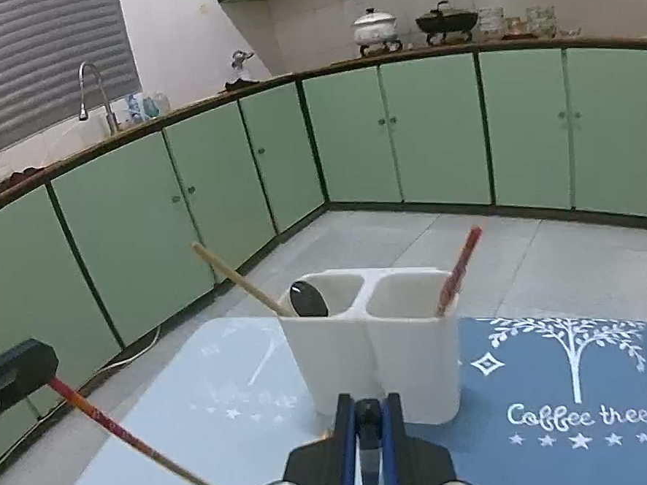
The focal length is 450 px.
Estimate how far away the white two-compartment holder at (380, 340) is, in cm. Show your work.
Real size ≈ 14.1 cm
Edges: (290, 349), (458, 345)
Apparent size = √((458 − 290)² + (349 − 345)²) = 168 px
Distance = focal length × real size / apparent size = 450 × 14.1 / 168 = 37.8 cm
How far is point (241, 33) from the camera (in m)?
2.330
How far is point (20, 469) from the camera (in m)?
1.095
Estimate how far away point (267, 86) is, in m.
1.939
